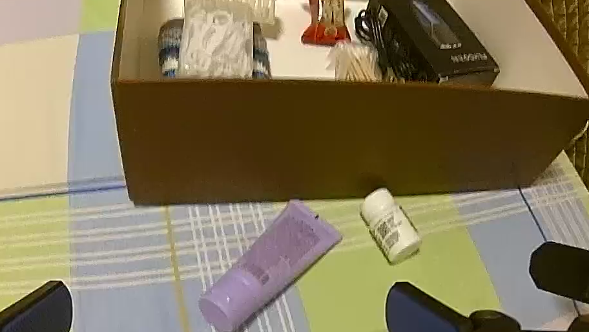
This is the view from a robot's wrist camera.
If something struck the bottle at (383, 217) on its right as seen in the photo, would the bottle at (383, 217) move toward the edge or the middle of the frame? the middle
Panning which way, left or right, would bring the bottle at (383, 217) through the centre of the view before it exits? right
